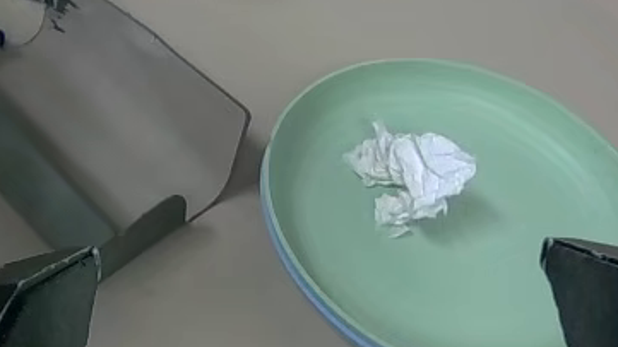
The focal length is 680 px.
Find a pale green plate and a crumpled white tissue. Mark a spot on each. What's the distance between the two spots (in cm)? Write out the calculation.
Pale green plate: at (495, 272), depth ≈ 31.5 cm
Crumpled white tissue: at (410, 170), depth ≈ 31.3 cm
Gap in the image plane ≈ 6.3 cm
Depth gap = 31.5 − 31.3 = 0.2 cm
Straight-line distance = √(gap in the image plane² + depth gap²) = √(6.3² + 0.2²) = 6.3 cm
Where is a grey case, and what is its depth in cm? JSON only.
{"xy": [72, 135], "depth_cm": 32.8}
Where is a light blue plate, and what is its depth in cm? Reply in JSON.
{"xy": [341, 329], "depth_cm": 27.3}
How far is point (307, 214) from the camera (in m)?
0.315
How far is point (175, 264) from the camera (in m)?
0.300
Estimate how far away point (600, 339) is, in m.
0.087
